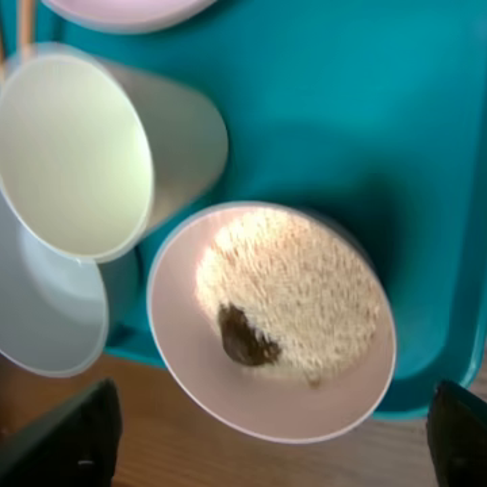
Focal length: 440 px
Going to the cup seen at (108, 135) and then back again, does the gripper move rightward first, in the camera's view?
No

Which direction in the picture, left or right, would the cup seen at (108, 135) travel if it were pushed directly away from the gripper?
Left

